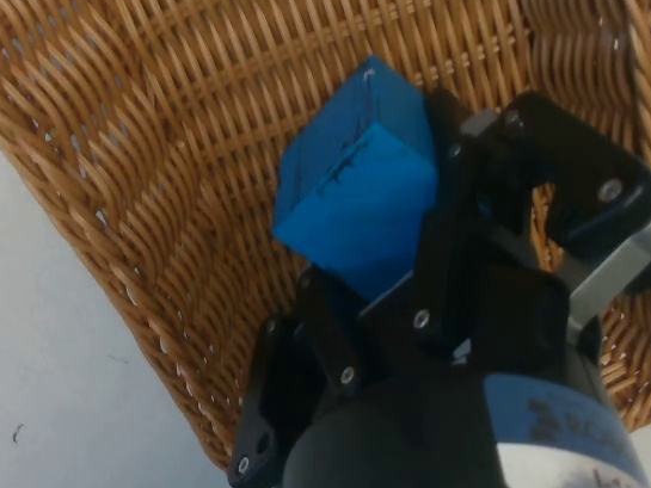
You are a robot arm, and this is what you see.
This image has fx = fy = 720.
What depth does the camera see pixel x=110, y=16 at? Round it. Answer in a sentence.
Pixel x=110, y=16 sits 24 cm from the camera.
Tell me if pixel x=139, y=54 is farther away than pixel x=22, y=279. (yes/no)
No
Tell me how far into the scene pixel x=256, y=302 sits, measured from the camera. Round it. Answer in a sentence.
From the lens, pixel x=256, y=302 is about 31 cm away.
